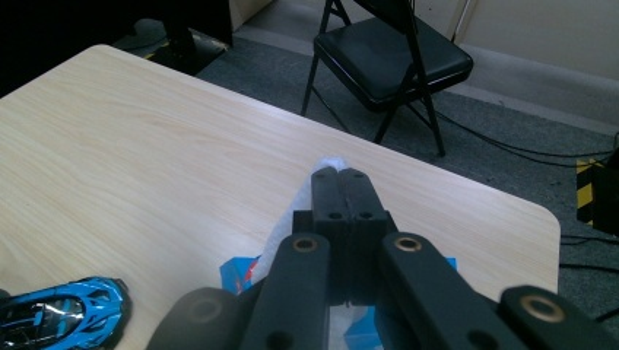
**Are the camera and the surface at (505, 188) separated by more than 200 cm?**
no

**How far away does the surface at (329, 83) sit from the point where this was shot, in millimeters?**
The depth is 1535 mm.

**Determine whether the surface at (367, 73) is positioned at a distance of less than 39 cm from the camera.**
no

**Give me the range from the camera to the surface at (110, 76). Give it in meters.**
Approximately 0.537 m.

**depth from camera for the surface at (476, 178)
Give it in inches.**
49.3 in, roughly.

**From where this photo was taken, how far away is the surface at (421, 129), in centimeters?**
Depth: 138.2 cm.

